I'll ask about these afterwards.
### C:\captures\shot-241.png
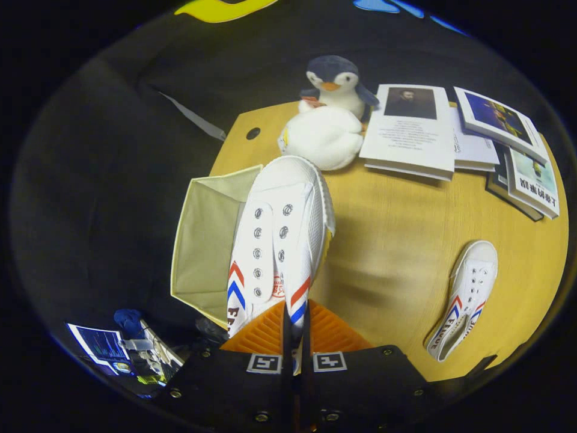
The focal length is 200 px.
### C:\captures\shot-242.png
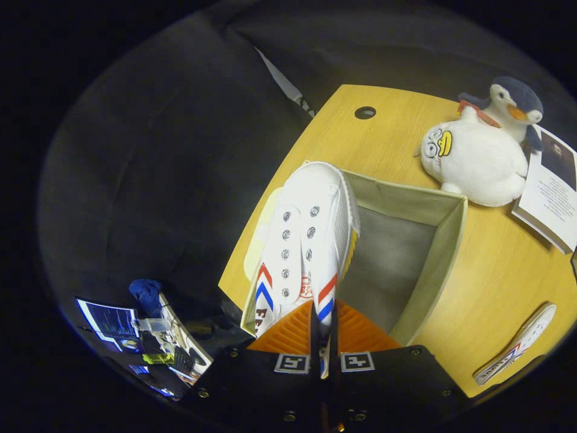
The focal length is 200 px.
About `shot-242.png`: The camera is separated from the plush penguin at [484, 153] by 15.9 centimetres.
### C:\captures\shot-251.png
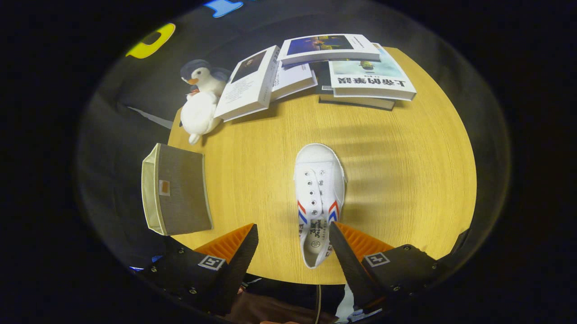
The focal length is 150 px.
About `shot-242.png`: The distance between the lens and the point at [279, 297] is 14.1 centimetres.
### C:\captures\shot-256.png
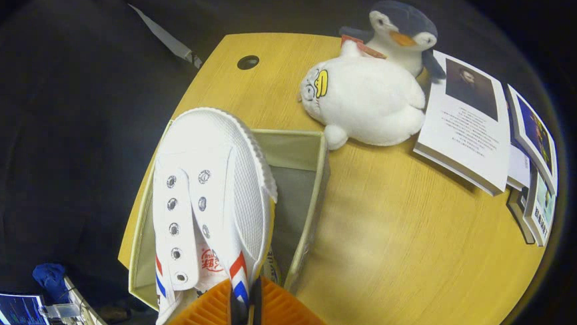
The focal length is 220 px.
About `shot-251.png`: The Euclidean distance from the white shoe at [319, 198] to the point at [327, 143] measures 13.4 centimetres.
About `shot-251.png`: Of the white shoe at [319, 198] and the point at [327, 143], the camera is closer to the white shoe at [319, 198].
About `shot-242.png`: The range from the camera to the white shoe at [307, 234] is 13.7 centimetres.
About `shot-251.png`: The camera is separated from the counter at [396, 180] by 23.5 centimetres.
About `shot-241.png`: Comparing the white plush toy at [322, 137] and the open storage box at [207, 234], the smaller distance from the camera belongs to the white plush toy.
